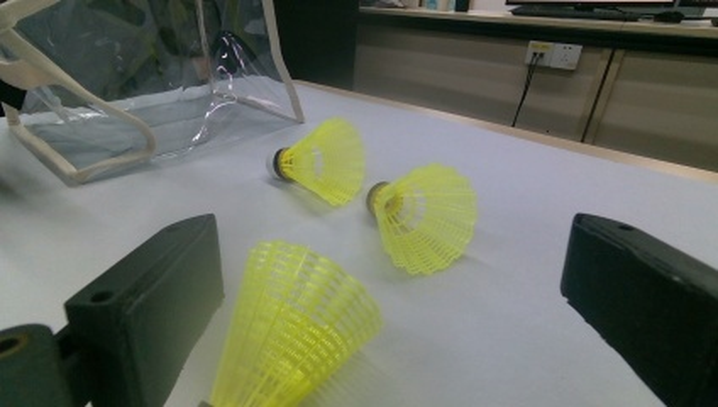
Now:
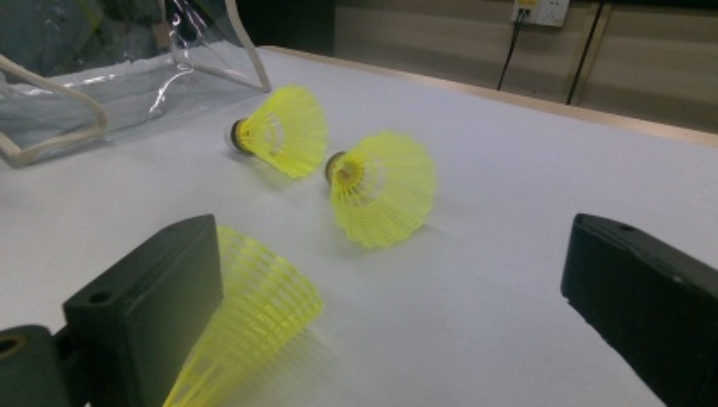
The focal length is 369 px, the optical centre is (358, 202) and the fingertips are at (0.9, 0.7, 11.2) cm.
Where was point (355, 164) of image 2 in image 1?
[396, 194]
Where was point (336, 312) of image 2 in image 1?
[386, 336]
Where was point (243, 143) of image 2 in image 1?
[284, 170]
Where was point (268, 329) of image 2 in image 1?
[335, 346]
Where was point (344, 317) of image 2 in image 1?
[394, 341]
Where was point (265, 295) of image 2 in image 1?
[336, 312]
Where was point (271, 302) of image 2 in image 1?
[341, 319]
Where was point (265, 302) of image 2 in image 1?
[335, 318]
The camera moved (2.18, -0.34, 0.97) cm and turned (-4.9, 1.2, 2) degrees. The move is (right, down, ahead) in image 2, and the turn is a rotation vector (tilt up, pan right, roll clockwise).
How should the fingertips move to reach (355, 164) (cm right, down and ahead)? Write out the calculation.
Same point in image 1: (396, 194)
Lens distortion: small
With the camera's turn undone = (396, 194) rotated by (4.9, -1.2, -2) degrees = (388, 161)
Disparity in x = 388 − 355 = 33 px
Pixels from centre = 388 − 358 = 30 px
Depth = (focal length × move right − pixels from centre × move ahead) ÷ disparity = (369 × 2.18 − 30 × 0.97) ÷ 33 = (804.42 − 29.1) ÷ 33 = 775.32 ÷ 33 = 23.5 cm
Right of the camera = (x − centre x) × depth ÷ focal length = (355 − 358) × 23.5 ÷ 369 = -0.2 cm
Down from the camera = (y − centre y) × depth ÷ focal length = (164 − 202) × 23.5 ÷ 369 = -2.4 cm
From the fingertips = (right, down, depth) − fingertips = (-0.2, -2.4, 23.5) − (0.9, 0.7, 11.2) = (-1.1, -3.1, 12.3) cm
If I closed now, would that point be between the fingertips? no
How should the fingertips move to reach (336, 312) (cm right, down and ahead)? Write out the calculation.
Same point in image 1: (386, 336)
Lens distortion: small
With the camera's turn undone = (386, 336) rotated by (4.9, -1.2, -2) degrees = (382, 300)
Disparity in x = 382 − 336 = 46 px
Pixels from centre = 382 − 358 = 24 px
Depth = (focal length × move right − pixels from centre × move ahead) ÷ disparity = (369 × 2.18 − 24 × 0.97) ÷ 46 = (804.42 − 23.28) ÷ 46 = 781.14 ÷ 46 = 17.0 cm
Right of the camera = (x − centre x) × depth ÷ focal length = (336 − 358) × 17.0 ÷ 369 = -1.0 cm
Down from the camera = (y − centre y) × depth ÷ focal length = (312 − 202) × 17.0 ÷ 369 = 5.1 cm
From the fingertips = (right, down, depth) − fingertips = (-1.0, 5.1, 17.0) − (0.9, 0.7, 11.2) = (-1.9, 4.4, 5.8) cm
If I closed now, would that point be between the fingertips? no
